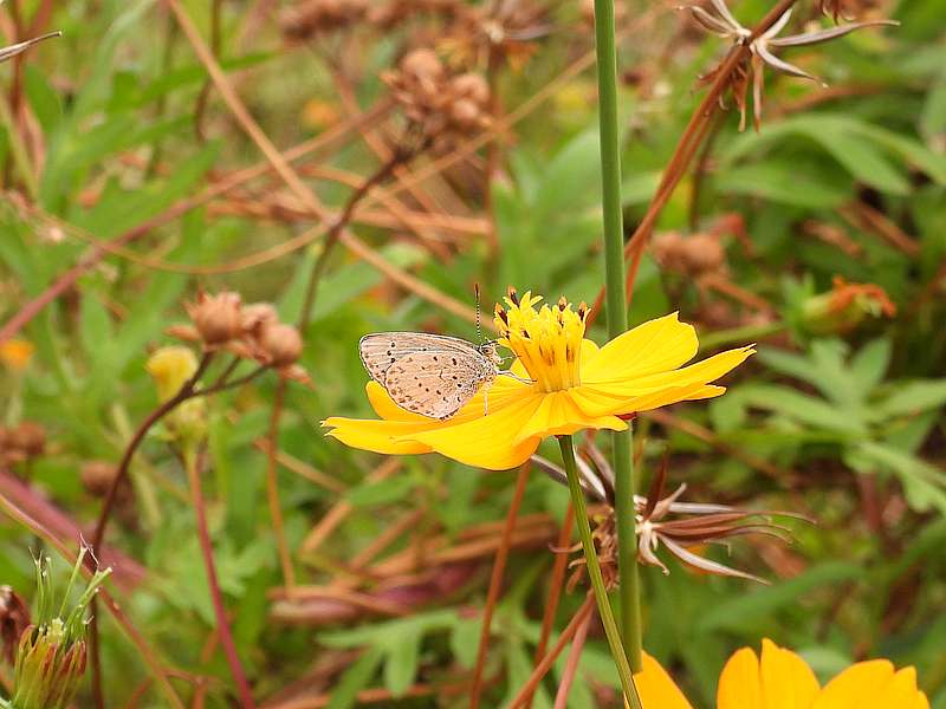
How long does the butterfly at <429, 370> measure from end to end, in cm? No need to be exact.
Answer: ~2 cm
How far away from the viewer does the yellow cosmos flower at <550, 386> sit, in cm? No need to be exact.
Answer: ~20 cm
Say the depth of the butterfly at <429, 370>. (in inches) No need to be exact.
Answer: ~8 in
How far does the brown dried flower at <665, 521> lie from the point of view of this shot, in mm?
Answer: ~190 mm
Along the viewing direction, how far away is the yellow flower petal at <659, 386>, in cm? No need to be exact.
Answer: ~18 cm
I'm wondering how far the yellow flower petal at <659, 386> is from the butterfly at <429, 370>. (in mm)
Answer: ~29 mm
